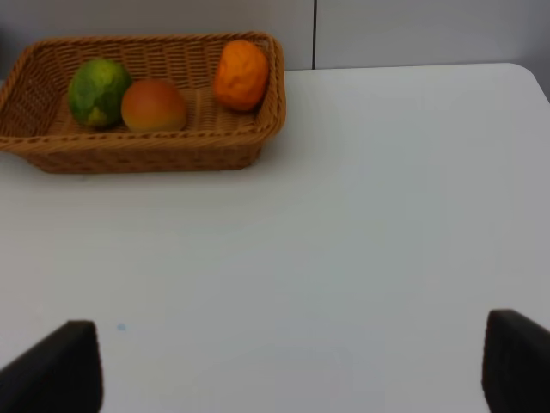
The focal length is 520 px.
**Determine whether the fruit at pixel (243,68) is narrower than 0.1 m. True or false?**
True

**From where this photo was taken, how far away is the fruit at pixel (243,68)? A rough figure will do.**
Estimated at 0.55 m.

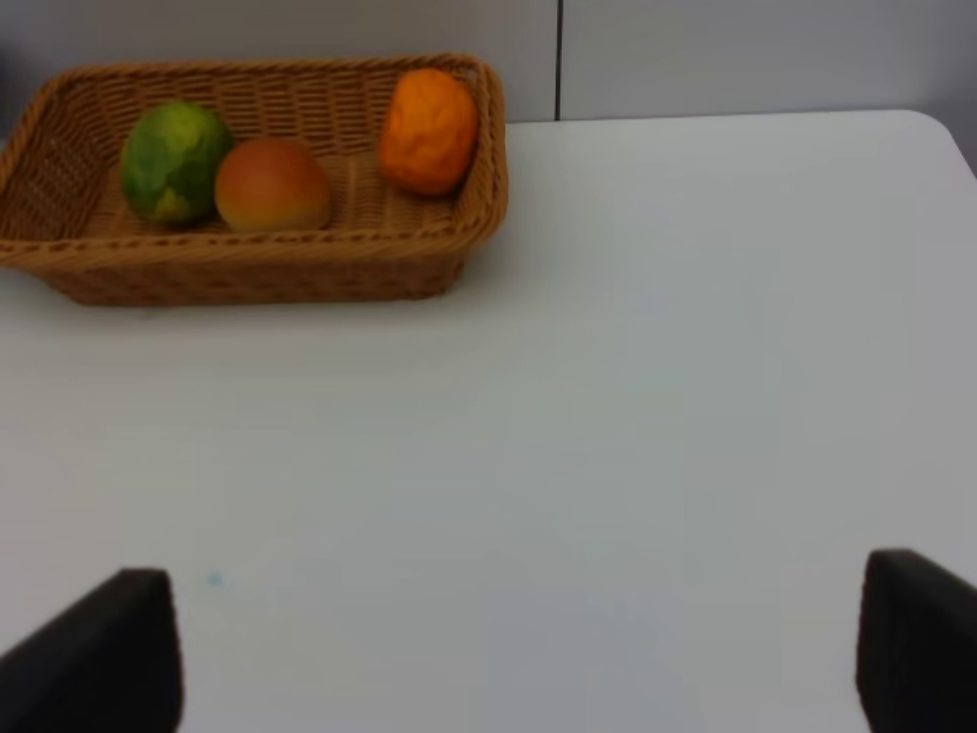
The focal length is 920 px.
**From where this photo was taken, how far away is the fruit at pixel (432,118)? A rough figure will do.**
Estimated at 0.54 m.

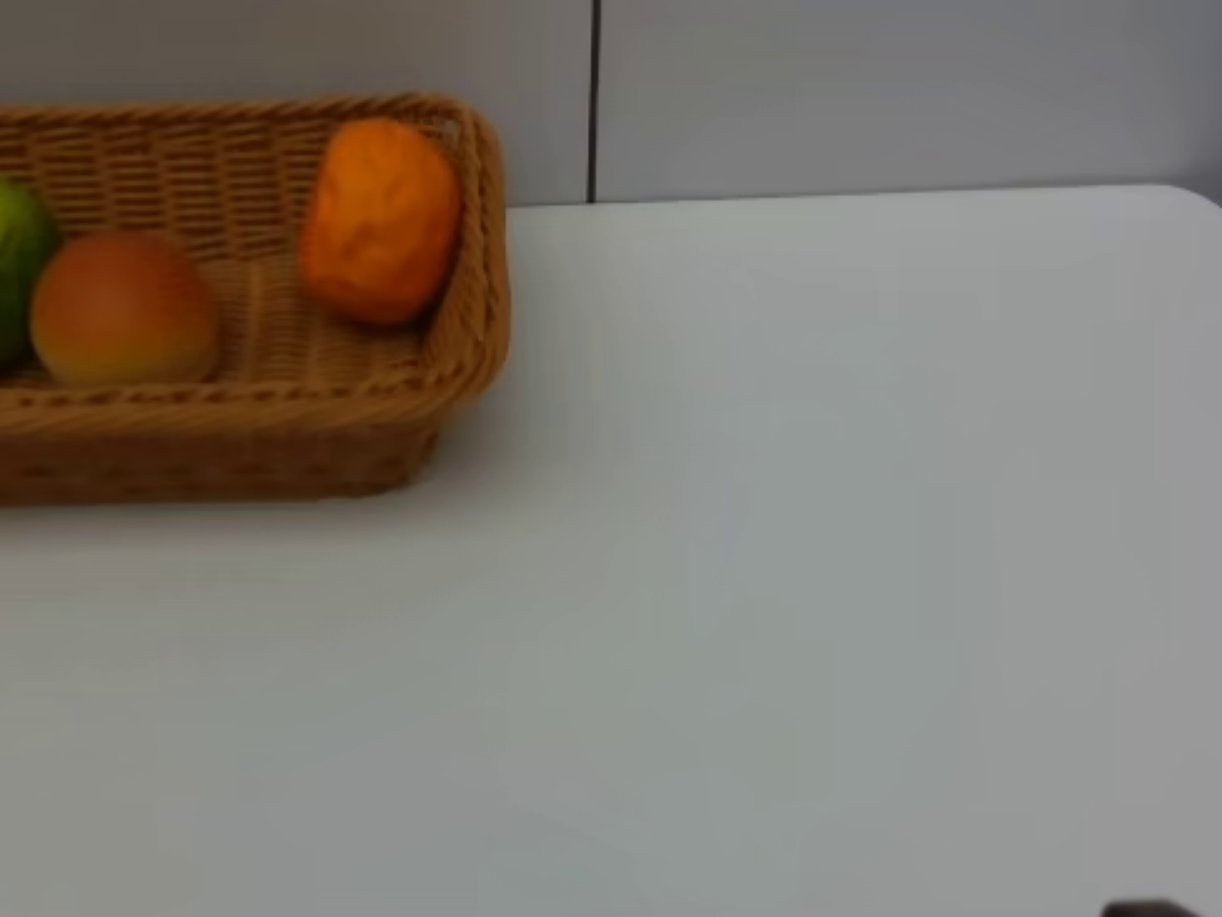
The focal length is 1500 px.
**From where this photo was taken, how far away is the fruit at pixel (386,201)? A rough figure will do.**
Estimated at 0.55 m.

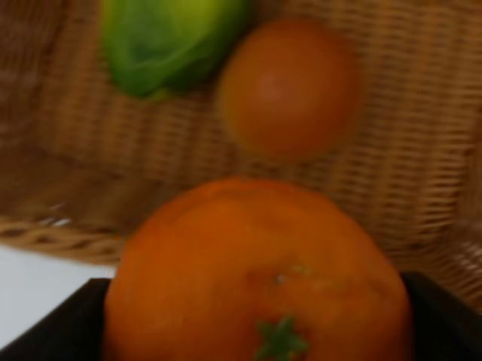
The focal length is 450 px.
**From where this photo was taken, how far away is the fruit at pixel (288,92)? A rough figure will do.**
Estimated at 0.19 m.

